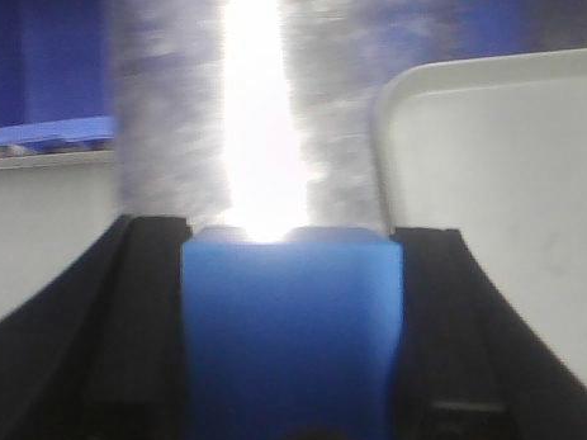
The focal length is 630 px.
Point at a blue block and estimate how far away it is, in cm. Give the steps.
Location: (293, 320)
Opposite edges: (185, 346), (396, 346)
Size in the image = 396 - 185 = 211 px
Real size ≈ 3.2 cm
Distance = focal length × real size / size in the image = 630 × 3.2 / 211 = 9.6 cm
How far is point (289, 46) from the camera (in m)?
0.33
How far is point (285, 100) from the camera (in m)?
0.32
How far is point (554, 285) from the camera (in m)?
0.29
